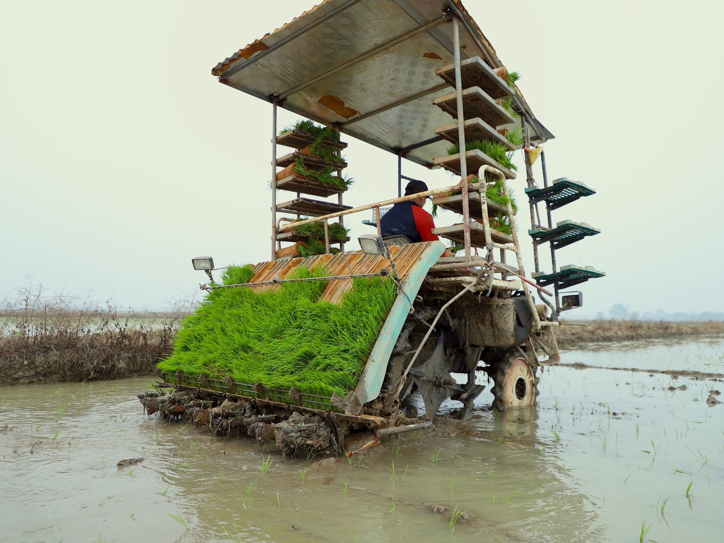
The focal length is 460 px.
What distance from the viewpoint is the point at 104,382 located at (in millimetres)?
8370

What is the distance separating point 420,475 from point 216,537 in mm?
1793

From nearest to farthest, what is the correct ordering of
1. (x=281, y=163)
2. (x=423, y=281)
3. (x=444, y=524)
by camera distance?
(x=444, y=524)
(x=423, y=281)
(x=281, y=163)

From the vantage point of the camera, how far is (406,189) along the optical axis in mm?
6004

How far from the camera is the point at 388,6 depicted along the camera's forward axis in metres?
5.02

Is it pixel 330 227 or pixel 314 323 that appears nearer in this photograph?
pixel 314 323

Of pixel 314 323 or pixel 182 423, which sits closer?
pixel 314 323

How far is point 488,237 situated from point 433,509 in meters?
2.60

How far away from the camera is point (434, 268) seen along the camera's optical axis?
186 inches

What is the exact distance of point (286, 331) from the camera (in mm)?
4493

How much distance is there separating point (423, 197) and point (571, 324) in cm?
373

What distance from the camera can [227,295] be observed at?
5.62 m

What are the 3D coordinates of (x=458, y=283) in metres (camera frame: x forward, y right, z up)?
(4.66, 0.96, -0.12)

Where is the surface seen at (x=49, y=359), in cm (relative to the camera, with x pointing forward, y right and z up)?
(813, -563, -159)

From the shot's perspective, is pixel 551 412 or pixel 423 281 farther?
pixel 551 412

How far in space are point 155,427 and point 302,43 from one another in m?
4.80

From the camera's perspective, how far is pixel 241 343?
4748 mm

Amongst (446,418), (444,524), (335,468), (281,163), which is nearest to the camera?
(444,524)

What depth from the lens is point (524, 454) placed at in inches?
174

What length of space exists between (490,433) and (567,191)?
162 inches

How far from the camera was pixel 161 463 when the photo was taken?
371 cm

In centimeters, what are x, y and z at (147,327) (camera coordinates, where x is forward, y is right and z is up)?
(1042, -491, -128)

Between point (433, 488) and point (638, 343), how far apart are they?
20.2 metres
